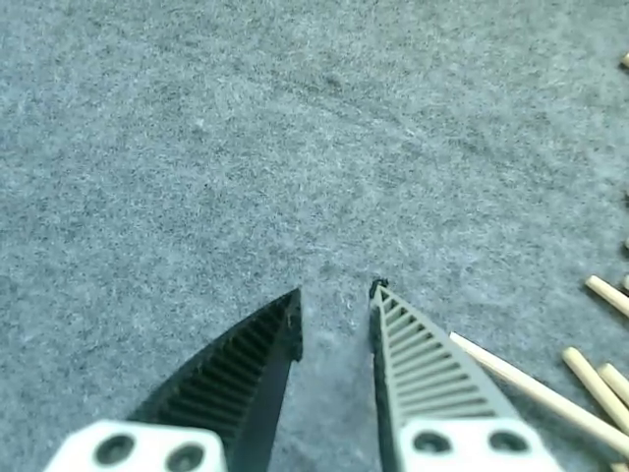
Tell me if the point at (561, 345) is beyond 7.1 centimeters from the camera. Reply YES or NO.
YES.
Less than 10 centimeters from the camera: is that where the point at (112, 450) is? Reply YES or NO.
YES.
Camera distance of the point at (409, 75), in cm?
18.2 centimeters.
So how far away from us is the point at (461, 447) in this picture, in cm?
7.1 centimeters.
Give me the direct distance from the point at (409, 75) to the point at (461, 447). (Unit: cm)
15.0 centimeters.
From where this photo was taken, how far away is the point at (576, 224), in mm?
160 millimeters.
